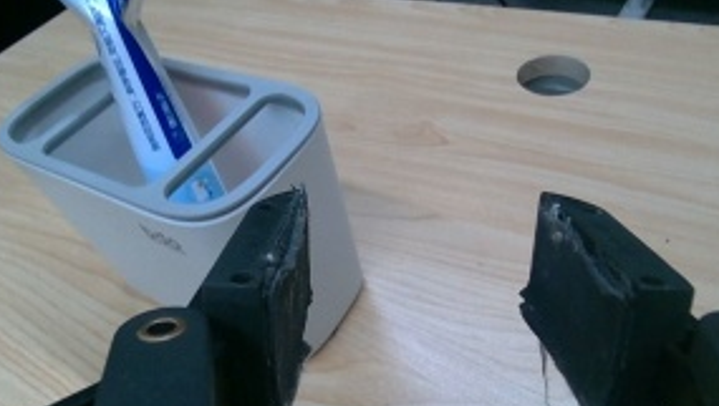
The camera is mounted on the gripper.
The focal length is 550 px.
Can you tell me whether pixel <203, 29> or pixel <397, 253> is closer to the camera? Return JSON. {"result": "pixel <397, 253>"}
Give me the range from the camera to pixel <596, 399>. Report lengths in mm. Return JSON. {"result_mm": 79}
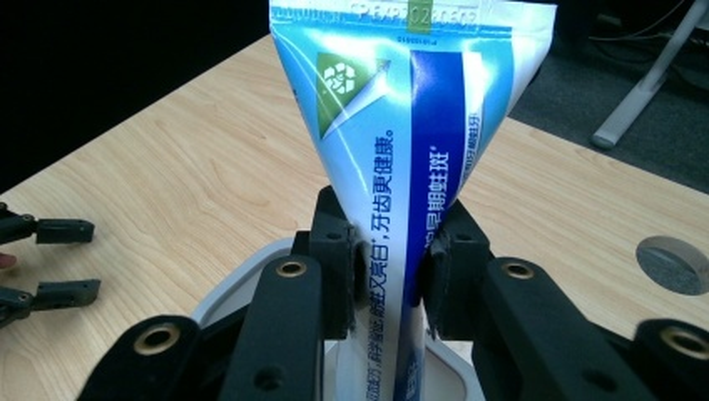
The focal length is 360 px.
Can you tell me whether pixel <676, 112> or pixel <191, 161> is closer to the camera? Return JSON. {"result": "pixel <191, 161>"}
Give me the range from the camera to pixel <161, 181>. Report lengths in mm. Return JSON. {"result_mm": 373}
